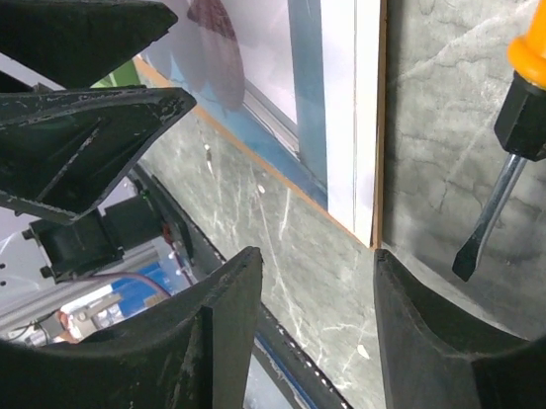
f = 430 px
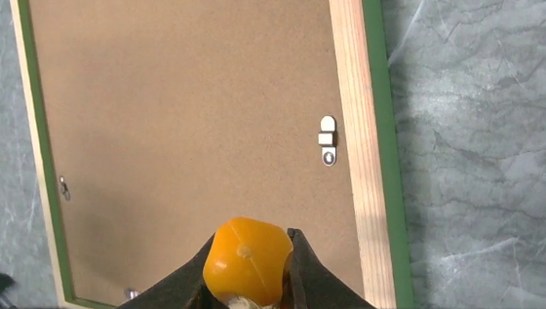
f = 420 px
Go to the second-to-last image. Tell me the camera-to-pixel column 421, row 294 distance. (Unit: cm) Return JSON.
{"estimate_cm": 9.4}

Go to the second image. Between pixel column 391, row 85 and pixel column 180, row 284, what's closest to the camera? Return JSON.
{"estimate": "pixel column 180, row 284"}

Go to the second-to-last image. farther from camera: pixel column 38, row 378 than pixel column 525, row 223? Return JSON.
{"estimate": false}

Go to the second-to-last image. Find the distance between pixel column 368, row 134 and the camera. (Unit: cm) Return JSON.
{"estimate_cm": 13.4}

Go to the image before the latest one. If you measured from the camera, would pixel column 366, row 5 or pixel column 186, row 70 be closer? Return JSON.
{"estimate": "pixel column 366, row 5"}

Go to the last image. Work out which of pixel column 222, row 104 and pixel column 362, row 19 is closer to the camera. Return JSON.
{"estimate": "pixel column 362, row 19"}

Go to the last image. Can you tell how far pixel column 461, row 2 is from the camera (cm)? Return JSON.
{"estimate_cm": 17.0}

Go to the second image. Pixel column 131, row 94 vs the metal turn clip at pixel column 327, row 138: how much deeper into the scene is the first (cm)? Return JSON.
{"estimate_cm": 9.7}

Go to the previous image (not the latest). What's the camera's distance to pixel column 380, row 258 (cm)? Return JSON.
{"estimate_cm": 12.5}

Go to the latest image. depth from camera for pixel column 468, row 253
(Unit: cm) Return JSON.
{"estimate_cm": 17.3}

